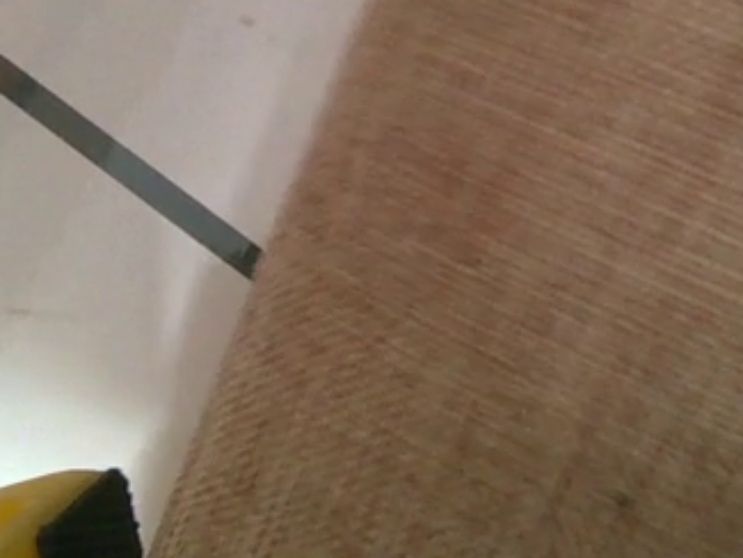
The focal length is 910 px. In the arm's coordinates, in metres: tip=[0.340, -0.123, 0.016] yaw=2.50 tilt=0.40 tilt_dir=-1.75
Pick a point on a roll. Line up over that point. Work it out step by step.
Roll: pixel (705, 174)
Where the gripper would land: (494, 514)
Error right in the picture ~ 0.020 m
Error up in the picture ~ 0.037 m
Picture right, in the arm's axes = (cos(yaw), sin(yaw)) = (cos(2.50), sin(2.50)) = (-0.801, 0.598)
Picture up, in the arm's axes = (-sin(yaw), cos(yaw)) = (-0.598, -0.801)
Move = error right * picture right + error up * picture up = 0.020 * (-0.801, 0.598) + 0.037 * (-0.598, -0.801) = (-0.038, -0.018) m
New position = tip + move = (0.340, -0.123) + (-0.038, -0.018) = (0.302, -0.141) m
Length of the move = sqrt((-0.038)**2 + (-0.018)**2) = 0.042 m
Lined up before the move (within 0.02 m)? 0.042 >= 0.02, so no
